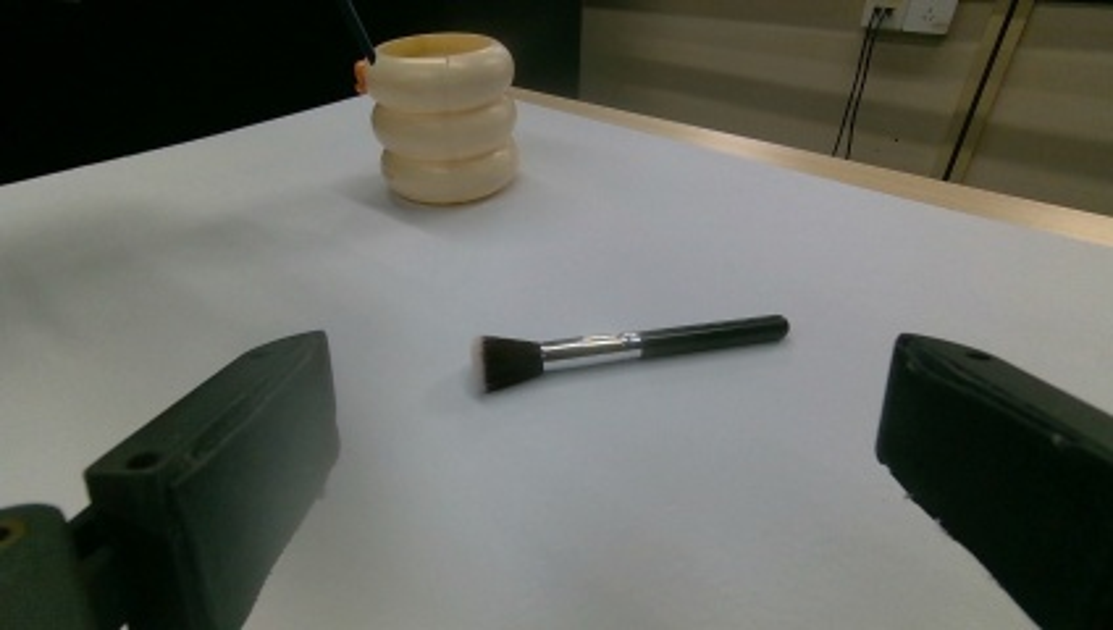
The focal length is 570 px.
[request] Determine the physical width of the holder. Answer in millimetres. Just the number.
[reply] 98
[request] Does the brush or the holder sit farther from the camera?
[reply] holder
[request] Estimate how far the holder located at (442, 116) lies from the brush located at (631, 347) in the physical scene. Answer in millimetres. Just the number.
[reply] 208
